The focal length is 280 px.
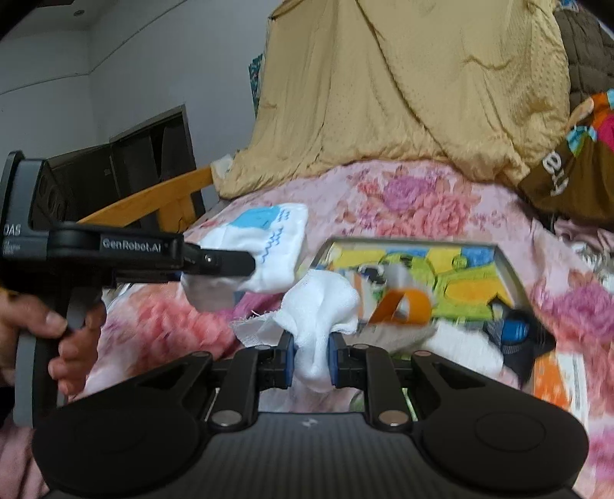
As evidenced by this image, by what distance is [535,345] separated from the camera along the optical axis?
24.9 centimetres

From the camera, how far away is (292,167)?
839 millimetres

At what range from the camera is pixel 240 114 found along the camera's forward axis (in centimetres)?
130.2

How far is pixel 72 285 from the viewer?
134 millimetres

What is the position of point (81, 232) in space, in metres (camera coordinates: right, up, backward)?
(-0.119, 0.018, -0.111)

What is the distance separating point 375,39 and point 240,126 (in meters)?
0.815

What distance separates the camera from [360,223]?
2.173 ft

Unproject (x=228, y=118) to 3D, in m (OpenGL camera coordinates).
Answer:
(-0.440, 0.790, -1.335)

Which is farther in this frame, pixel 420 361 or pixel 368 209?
pixel 368 209

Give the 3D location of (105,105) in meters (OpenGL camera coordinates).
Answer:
(-1.648, 1.288, -1.561)

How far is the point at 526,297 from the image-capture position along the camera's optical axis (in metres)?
0.331

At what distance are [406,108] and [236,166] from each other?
1.912 ft

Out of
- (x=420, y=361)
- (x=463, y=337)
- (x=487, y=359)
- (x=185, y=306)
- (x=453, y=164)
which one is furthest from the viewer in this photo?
(x=453, y=164)

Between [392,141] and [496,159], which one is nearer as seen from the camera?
[496,159]

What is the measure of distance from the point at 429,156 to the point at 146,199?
74.8 centimetres

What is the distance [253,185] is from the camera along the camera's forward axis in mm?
791

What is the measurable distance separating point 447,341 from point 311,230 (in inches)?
16.91

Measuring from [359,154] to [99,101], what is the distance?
2298 mm

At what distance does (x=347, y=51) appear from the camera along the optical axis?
810 millimetres

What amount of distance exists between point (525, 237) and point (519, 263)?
0.105 meters

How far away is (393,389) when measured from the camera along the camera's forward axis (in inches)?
2.69

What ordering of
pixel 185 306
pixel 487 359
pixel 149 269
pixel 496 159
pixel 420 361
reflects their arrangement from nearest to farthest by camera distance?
pixel 420 361 < pixel 149 269 < pixel 487 359 < pixel 185 306 < pixel 496 159

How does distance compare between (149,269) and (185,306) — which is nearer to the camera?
(149,269)
